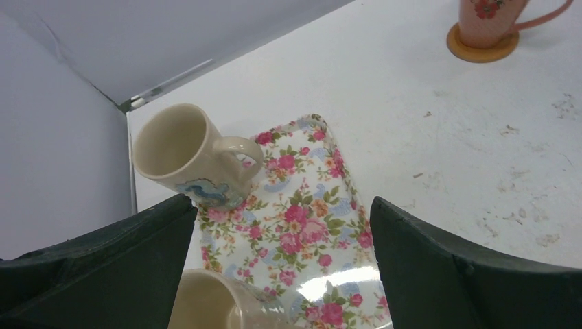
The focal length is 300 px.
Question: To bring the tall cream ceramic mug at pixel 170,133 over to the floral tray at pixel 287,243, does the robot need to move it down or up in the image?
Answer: down

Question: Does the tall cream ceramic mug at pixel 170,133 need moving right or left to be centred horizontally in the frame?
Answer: right

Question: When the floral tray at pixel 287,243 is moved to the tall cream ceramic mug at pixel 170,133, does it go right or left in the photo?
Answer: left

